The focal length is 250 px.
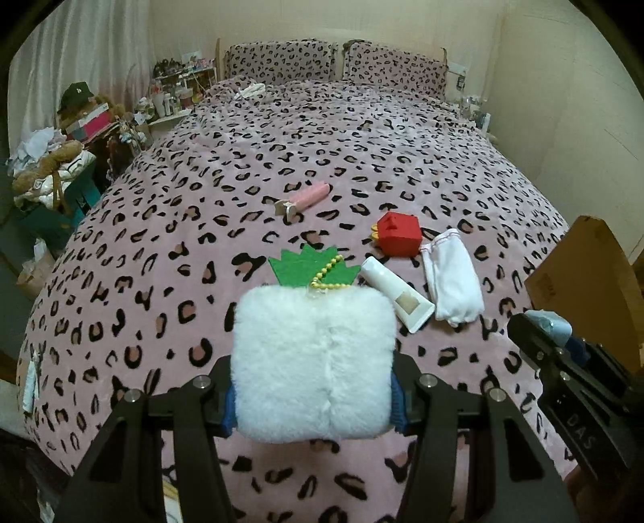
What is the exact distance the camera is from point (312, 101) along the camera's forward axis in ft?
2.934

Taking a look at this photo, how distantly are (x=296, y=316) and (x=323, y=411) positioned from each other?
34 mm

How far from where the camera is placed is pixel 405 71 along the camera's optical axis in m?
1.158

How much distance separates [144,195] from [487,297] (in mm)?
678

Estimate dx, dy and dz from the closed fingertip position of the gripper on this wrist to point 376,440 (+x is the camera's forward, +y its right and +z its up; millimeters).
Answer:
(72, 63, -142)

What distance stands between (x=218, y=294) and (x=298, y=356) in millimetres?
252

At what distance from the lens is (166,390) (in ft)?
0.737

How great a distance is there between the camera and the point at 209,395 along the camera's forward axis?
0.069 metres

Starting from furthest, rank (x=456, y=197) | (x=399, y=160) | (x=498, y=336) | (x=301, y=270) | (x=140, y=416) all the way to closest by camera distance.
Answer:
(x=399, y=160), (x=456, y=197), (x=498, y=336), (x=301, y=270), (x=140, y=416)

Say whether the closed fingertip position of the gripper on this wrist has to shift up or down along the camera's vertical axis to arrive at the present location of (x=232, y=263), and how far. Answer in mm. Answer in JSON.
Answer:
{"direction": "up", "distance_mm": 41}

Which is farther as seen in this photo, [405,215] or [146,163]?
[146,163]

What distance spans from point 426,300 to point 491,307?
0.404 ft

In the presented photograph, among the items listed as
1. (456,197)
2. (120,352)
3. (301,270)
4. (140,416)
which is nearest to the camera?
(140,416)

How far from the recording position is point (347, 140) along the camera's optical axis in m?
0.588

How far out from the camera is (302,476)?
18.1 centimetres

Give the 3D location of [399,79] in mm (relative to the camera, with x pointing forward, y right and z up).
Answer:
(1196, 558, 1235)

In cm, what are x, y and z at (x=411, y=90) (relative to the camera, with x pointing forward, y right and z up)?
(123.2, 64.3, 117.9)

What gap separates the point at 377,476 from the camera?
0.176 m

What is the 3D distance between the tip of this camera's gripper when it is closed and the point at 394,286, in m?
0.182

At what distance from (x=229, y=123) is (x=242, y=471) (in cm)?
94.7

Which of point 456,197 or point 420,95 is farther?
point 420,95

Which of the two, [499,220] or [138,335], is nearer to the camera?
[138,335]

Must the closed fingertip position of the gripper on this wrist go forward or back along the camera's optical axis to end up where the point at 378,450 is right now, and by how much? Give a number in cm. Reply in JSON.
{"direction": "forward", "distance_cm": 6.5}

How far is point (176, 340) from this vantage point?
0.857 ft

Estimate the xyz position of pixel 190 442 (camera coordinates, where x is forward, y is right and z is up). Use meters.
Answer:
(0.047, -0.033, -0.046)

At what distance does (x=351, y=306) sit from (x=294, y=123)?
77.3 centimetres

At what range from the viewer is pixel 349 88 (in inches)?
42.16
